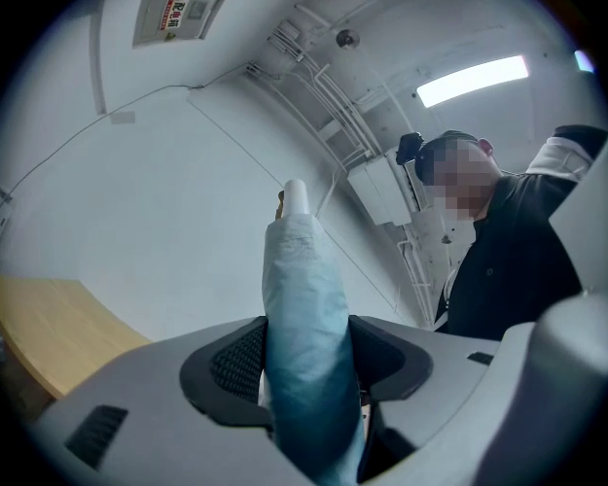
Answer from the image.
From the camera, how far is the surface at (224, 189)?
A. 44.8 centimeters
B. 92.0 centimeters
B. 92.0 centimeters
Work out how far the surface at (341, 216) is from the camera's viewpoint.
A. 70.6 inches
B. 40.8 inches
A. 70.6 inches
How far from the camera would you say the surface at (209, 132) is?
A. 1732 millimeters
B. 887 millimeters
B. 887 millimeters
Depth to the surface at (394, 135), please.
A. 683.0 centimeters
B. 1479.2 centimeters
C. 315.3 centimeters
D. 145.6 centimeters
D. 145.6 centimeters
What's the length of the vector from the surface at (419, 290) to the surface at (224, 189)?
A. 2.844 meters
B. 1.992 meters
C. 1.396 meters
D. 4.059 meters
D. 4.059 meters
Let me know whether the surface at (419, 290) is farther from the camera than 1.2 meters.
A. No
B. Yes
B. Yes
